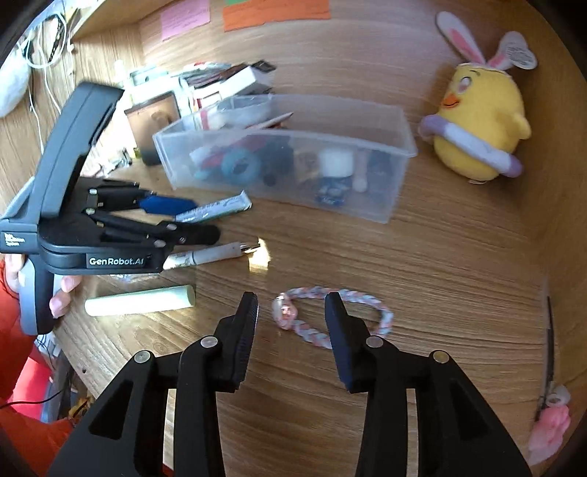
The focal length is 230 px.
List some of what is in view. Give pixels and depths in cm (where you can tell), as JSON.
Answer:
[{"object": "pink charm", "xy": [550, 433]}, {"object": "clear plastic bin", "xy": [398, 176]}, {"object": "yellow chick plush", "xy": [481, 125]}, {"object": "white ointment tube", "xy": [217, 210], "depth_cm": 20.2}, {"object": "pink braided bracelet", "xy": [312, 323]}, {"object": "white pen", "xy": [213, 255], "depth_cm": 16.8}]

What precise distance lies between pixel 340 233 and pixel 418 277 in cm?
7.3

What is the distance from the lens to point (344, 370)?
0.070 metres

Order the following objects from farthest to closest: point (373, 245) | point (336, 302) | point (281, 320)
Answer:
point (373, 245)
point (281, 320)
point (336, 302)

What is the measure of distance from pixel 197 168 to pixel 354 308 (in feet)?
0.667

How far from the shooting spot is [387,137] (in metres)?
0.260

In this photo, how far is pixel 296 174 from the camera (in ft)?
0.608

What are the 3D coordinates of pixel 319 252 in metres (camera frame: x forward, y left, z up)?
(0.173, -0.023, -0.007)

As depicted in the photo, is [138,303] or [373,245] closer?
[138,303]

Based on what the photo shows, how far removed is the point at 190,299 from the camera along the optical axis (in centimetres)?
14.1

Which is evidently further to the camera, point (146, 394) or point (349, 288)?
point (349, 288)

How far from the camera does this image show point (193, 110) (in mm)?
332

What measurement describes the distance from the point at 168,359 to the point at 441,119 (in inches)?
12.80

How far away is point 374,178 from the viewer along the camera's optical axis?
159mm

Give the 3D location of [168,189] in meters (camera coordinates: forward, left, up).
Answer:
(0.259, 0.156, 0.070)

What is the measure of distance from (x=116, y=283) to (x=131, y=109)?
0.264 m

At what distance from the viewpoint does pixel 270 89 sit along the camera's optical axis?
36.2cm

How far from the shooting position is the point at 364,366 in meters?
0.067
